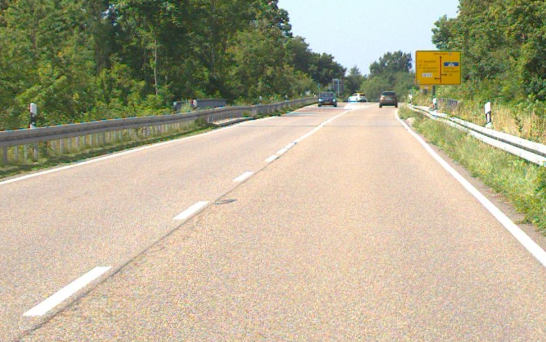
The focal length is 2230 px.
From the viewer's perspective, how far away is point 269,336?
13.9m

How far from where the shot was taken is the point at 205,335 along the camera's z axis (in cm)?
1399

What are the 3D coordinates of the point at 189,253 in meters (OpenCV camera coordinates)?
(-0.77, 0.76, 20.64)

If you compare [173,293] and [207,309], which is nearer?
[207,309]

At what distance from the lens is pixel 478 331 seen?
14.2m

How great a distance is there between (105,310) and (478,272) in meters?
4.34

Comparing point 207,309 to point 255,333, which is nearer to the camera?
point 255,333

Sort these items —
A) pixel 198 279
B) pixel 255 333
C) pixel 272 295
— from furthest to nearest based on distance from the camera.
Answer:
pixel 198 279 → pixel 272 295 → pixel 255 333

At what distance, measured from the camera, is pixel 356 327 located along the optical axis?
14496 millimetres

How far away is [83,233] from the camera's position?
78.1ft

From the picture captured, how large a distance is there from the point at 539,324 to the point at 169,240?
8.39 m

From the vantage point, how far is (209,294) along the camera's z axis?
16.7 metres

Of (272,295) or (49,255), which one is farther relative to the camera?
(49,255)

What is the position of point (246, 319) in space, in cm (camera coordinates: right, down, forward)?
(-17, 98, 1497)

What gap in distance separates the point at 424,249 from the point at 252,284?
4213 mm

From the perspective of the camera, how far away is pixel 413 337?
45.7 ft

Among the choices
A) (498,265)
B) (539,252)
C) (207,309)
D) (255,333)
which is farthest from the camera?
(539,252)

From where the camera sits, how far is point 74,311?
51.0 ft

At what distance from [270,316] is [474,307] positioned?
158 cm

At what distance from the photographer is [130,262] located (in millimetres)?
19557

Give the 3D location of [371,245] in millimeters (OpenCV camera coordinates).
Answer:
(966, 723, 21924)

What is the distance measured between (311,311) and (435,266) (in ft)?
12.8

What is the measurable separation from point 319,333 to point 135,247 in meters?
7.55
